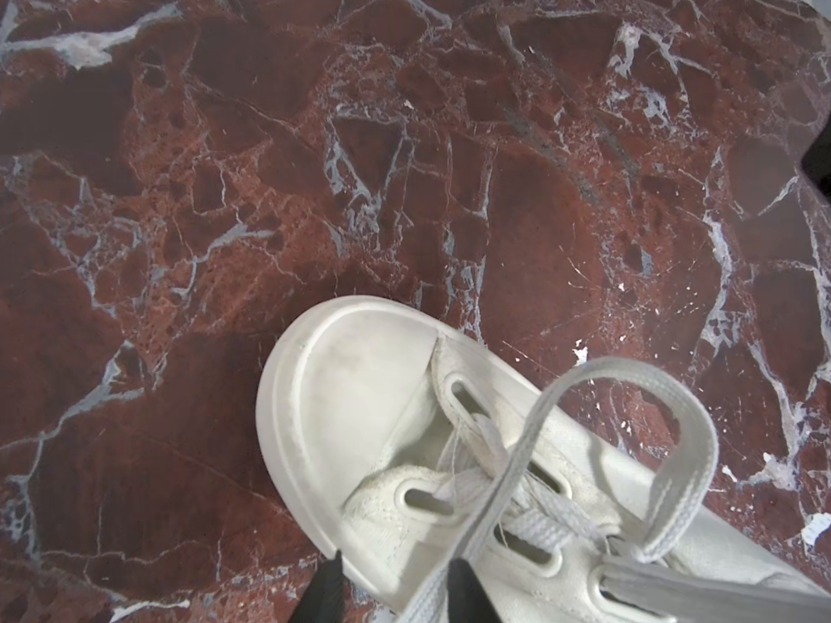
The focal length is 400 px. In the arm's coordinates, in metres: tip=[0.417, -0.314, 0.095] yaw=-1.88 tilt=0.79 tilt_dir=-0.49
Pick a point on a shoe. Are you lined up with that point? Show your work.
Shoe: pixel (427, 463)
Going straight down, the gripper lands at: (371, 558)
Offset right in the picture ≈ 0.018 m
Offset up in the picture ≈ 0.028 m
Picture right, in the arm's axes = (cos(yaw), sin(yaw)) = (cos(-1.88), sin(-1.88)) = (-0.304, -0.953)
Picture up, in the arm's axes = (-sin(yaw), cos(yaw)) = (0.953, -0.304)
Move = offset right * picture right + offset up * picture up = 0.018 * (-0.304, -0.953) + 0.028 * (0.953, -0.304) = (0.021, -0.026) m
New position = tip + move = (0.417, -0.314) + (0.021, -0.026) = (0.438, -0.340) m
Length of the move = sqrt(0.021^2 + (-0.026)^2) = 0.033 m
Lined up (within 0.02 m)? 0.033 >= 0.02, so no
